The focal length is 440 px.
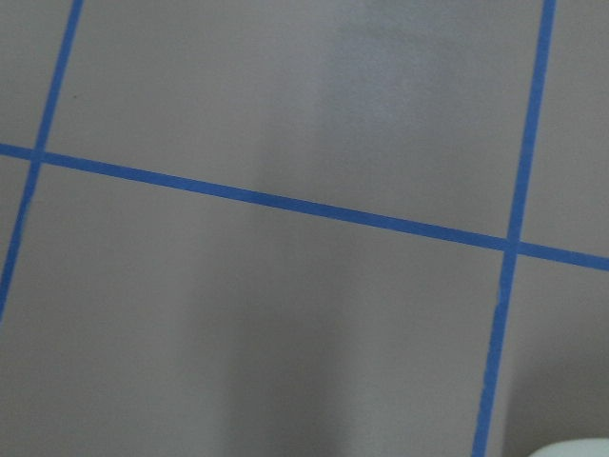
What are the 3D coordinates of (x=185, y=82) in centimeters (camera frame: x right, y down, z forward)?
(-10.3, -12.4, 37.6)

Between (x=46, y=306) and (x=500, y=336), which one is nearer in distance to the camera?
(x=500, y=336)

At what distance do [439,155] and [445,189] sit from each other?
0.093ft

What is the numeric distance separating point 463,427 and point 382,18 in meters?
0.332

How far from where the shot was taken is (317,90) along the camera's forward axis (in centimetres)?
36.6

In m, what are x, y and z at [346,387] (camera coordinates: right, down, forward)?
(0.032, 0.125, 0.343)

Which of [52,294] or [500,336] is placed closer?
[500,336]

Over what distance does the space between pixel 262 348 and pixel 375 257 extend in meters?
0.116

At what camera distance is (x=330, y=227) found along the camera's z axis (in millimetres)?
355

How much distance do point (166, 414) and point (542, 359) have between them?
0.971ft

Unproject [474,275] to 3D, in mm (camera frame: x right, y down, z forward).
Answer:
(131, 38, 343)

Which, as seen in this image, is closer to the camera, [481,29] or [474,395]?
[474,395]

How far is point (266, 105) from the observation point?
1.209 ft

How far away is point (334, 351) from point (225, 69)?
251mm

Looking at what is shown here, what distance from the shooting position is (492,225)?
0.345 m

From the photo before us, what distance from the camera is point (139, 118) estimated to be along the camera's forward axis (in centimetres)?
37.7

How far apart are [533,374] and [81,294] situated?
365mm

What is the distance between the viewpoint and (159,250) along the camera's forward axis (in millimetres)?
364

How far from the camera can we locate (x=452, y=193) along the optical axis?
0.350 metres

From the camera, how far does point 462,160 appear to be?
1.153ft

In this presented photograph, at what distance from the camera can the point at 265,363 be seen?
0.350m
